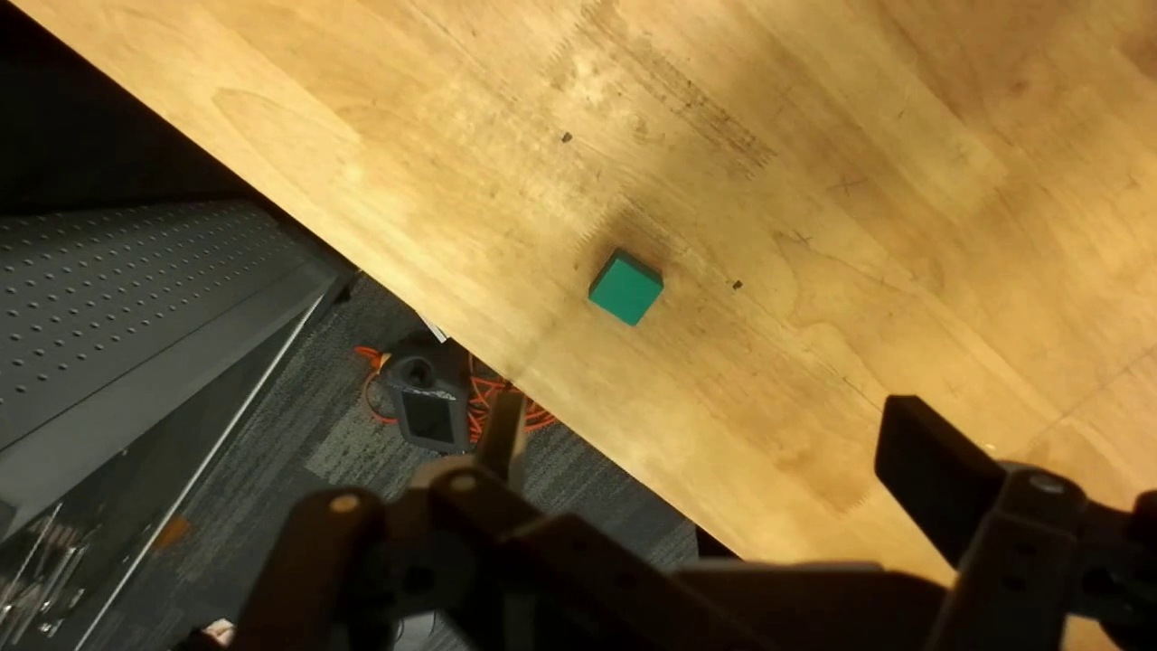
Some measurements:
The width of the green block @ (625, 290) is 1.5 inches.
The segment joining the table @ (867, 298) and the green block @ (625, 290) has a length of 6.1 inches.
